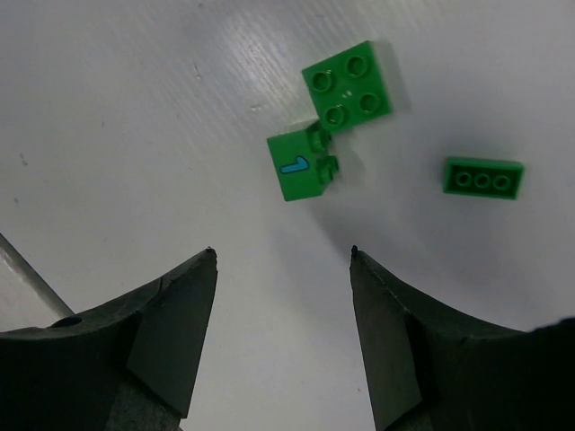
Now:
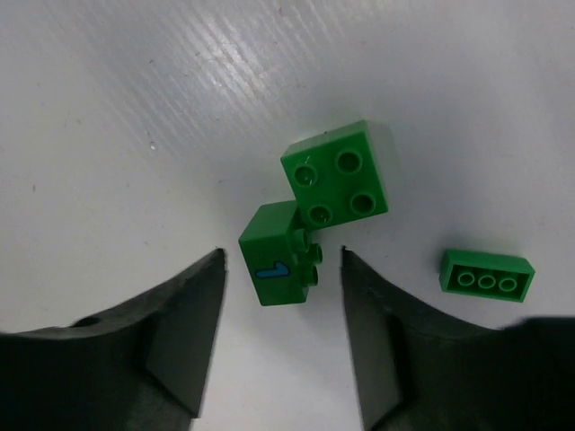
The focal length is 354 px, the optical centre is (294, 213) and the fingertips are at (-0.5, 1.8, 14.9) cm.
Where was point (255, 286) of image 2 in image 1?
[280, 182]
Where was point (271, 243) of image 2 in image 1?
[293, 140]
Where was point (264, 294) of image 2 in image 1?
[287, 189]
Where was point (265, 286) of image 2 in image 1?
[288, 181]
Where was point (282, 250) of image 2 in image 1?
[302, 147]
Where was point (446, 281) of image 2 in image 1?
[446, 182]
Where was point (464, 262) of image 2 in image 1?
[460, 162]
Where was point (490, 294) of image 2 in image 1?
[487, 192]
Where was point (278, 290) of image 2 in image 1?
[299, 184]
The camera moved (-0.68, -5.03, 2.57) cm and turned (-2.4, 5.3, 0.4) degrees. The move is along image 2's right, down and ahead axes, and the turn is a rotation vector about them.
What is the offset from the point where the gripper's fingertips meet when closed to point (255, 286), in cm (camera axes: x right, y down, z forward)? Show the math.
In image 1: (280, 182)
Lens distortion: small
Without the rotation = (280, 182) rotated by (2.4, -5.3, -0.4) degrees = (247, 167)
Parallax in y = 167 - 286 = -119 px
Pixels from centre = 167 - 213 = -46 px
Depth = (focal length · move down - pixels from centre · move ahead) / parallax = (354 · (-5.03) - (-46) · 2.57) / (-119) = (-1780.62 - (-118.22)) / (-119) = -1662.4 / (-119) = 14.0 cm
Right of the camera = (x - centre x) · depth / focal length = (255 - 294) · 14.0 / 354 = -1.5 cm
Down from the camera = (y - centre y) · depth / focal length = (286 - 213) · 14.0 / 354 = 2.9 cm
From the fingertips = (right, down, depth) - fingertips = (-1.5, 2.9, 14.0) - (-0.5, 1.8, 14.9) = (-1.0, 1.1, -0.9) cm
Would closing now pinch that exact spot? yes
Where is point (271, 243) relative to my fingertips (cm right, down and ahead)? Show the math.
In image 1: (293, 140)
Lens distortion: small
Without the rotation = (293, 140) rotated by (2.4, -5.3, -0.4) degrees = (259, 124)
Parallax in y = 124 - 243 = -119 px
Pixels from centre = 124 - 213 = -89 px
Depth = (focal length · move down - pixels from centre · move ahead) / parallax = (354 · (-5.03) - (-89) · 2.57) / (-119) = (-1780.62 - (-228.73)) / (-119) = -1551.89 / (-119) = 13.0 cm
Right of the camera = (x - centre x) · depth / focal length = (271 - 294) · 13.0 / 354 = -0.8 cm
Down from the camera = (y - centre y) · depth / focal length = (243 - 213) · 13.0 / 354 = 1.1 cm
From the fingertips = (right, down, depth) - fingertips = (-0.8, 1.1, 13.0) - (-0.5, 1.8, 14.9) = (-0.3, -0.7, -1.9) cm
Would closing now pinch that exact spot? no
